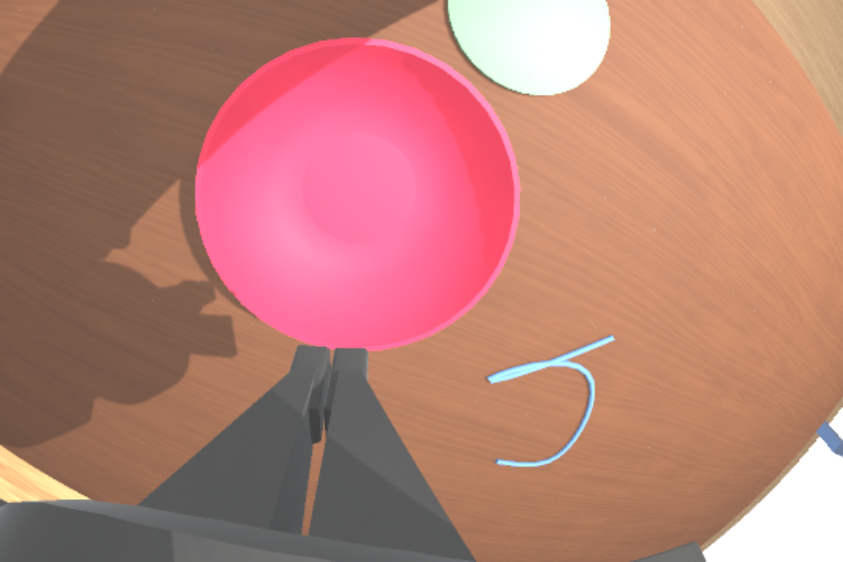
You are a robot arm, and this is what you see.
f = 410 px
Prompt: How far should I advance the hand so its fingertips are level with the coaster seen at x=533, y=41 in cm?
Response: Still 14.1 centimetres.

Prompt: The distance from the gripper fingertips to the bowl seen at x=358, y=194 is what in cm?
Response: Roughly 14.2 centimetres.

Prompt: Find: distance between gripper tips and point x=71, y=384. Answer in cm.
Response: 35.6 centimetres from the fingertips.

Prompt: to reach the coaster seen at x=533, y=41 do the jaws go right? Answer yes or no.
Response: yes

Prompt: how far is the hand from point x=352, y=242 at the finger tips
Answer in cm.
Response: Distance is 14.3 centimetres.

